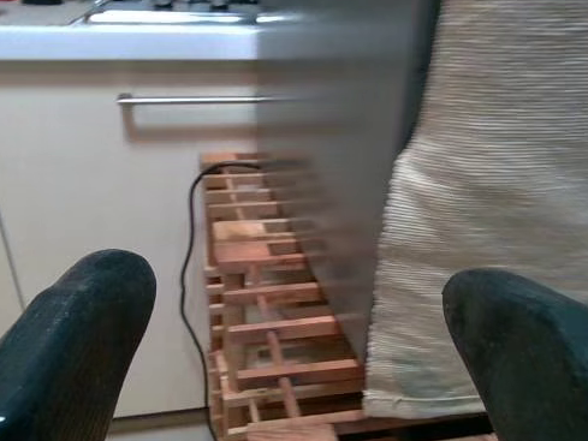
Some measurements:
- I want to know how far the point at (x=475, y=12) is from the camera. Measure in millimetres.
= 211
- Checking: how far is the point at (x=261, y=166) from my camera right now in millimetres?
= 655
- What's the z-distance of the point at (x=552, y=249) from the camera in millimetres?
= 262
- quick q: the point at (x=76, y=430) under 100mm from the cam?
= Yep.
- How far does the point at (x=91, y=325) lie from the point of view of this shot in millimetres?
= 71
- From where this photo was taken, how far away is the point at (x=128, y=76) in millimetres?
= 634
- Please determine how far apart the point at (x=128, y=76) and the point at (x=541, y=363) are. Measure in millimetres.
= 649
